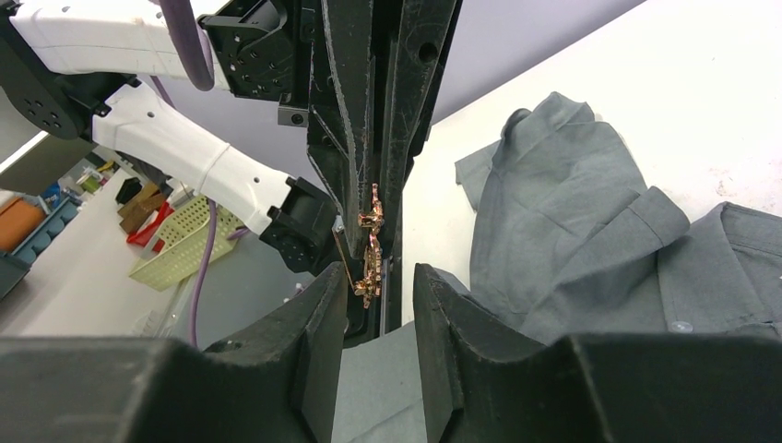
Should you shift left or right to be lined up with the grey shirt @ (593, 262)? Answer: right
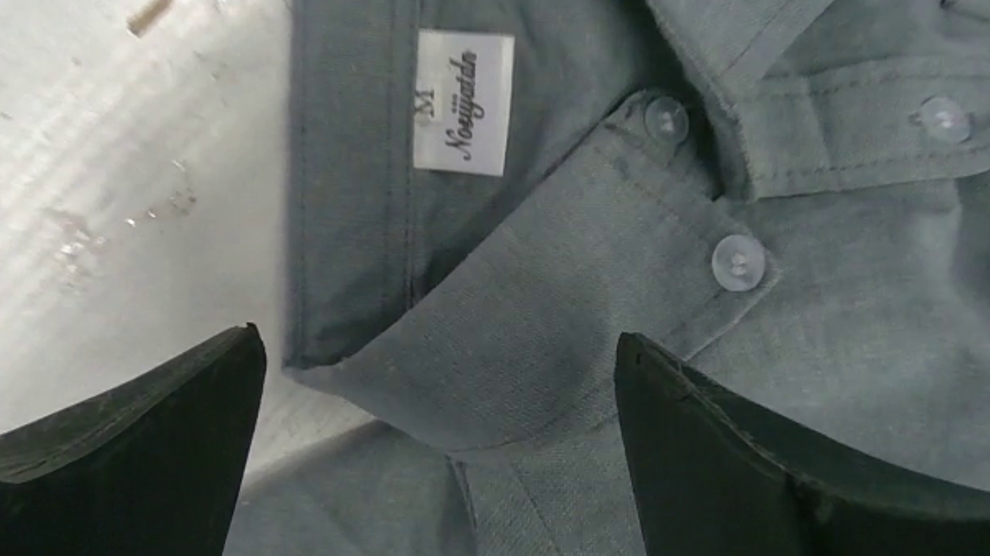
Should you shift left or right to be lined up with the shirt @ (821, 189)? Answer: right
